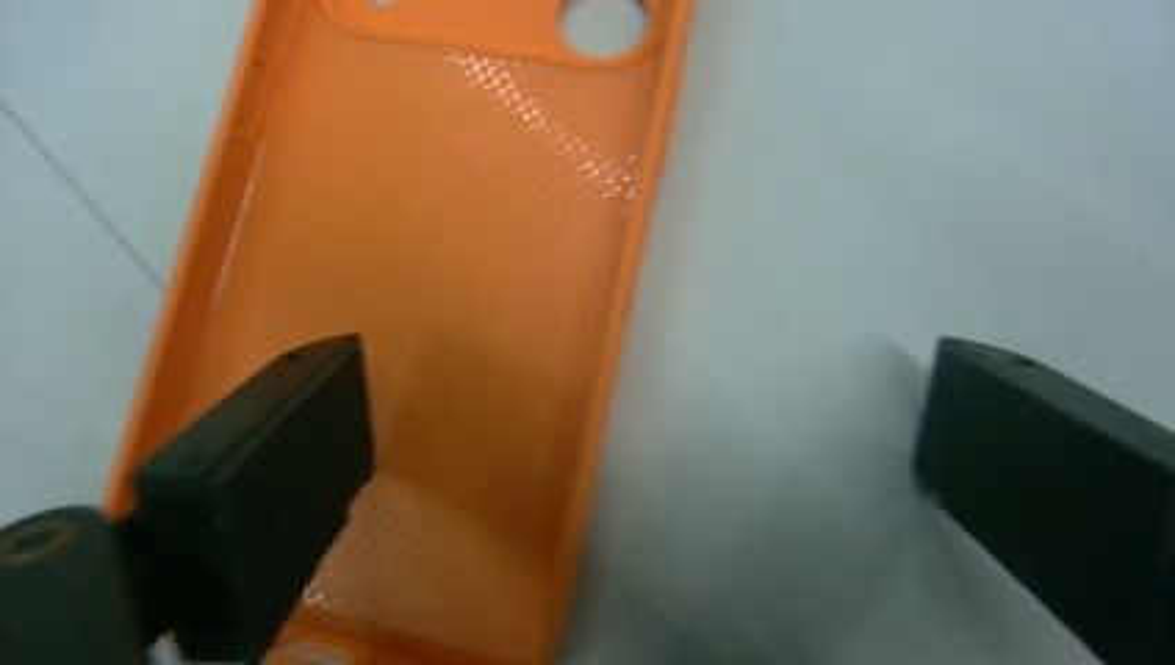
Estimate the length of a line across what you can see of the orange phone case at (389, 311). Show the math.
Real span ≈ 7.7 cm
Edge pixels: (177, 266), (616, 360)
Apparent span = √((616 − 177)² + (360 − 266)²) = 449 px
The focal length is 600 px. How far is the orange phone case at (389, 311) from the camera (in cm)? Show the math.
Distance = focal length × real span ÷ apparent span = 600 × 7.7 ÷ 449 = 10.3 cm
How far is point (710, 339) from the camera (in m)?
0.102
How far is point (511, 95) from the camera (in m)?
0.110
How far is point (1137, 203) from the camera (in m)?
0.101
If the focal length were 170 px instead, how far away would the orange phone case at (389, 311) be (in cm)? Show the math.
Distance = focal length × real span ÷ apparent span = 170 × 7.7 ÷ 449 = 2.9 cm
